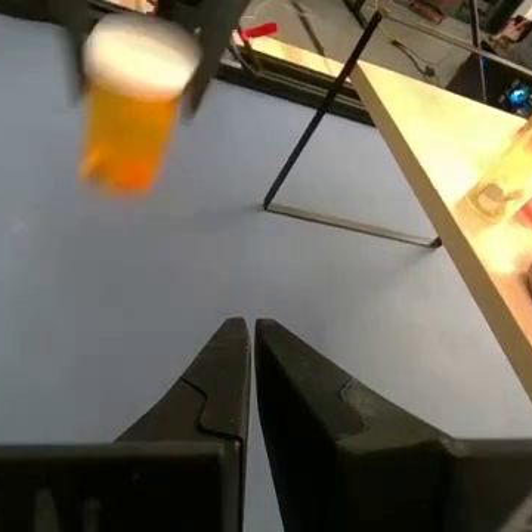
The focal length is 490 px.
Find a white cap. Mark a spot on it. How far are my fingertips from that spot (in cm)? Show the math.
Where the fingertips would meet: pixel (261, 347), depth ≈ 10.9 cm
White cap: pixel (139, 50), depth ≈ 19.2 cm
Forward = object depth − fingertip depth = 19.2 − 10.9 = 8.3 cm
Right of the fingertips ≈ -4.0 cm
Down from the fingertips ≈ -10.4 cm
Distance = √(forward² + right² + down²) = √(8.3² + (-4.0)² + (-10.4)²) = 13.9 cm
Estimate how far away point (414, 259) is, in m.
0.466
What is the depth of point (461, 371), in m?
0.384
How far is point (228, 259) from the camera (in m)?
0.373
